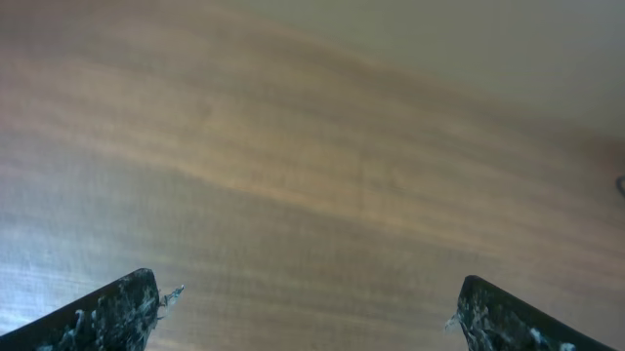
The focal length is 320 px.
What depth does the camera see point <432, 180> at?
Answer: Roughly 35.0 cm
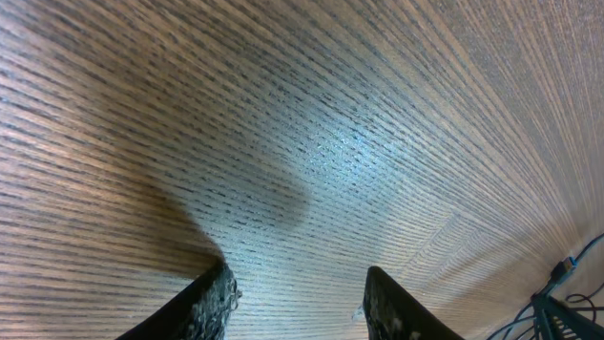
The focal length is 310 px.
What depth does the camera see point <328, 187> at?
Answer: Roughly 9.8 cm
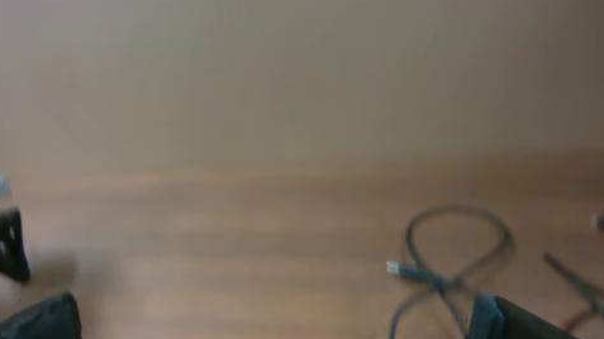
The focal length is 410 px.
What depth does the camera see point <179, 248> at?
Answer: Roughly 47.3 cm
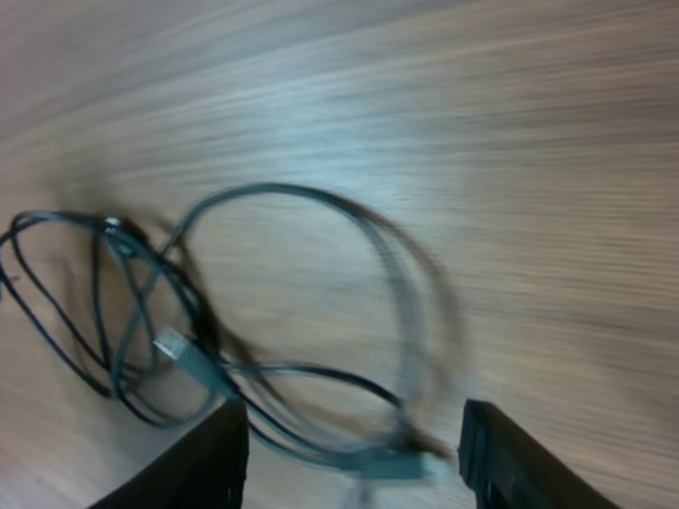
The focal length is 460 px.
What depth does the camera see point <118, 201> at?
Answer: Roughly 27.8 cm
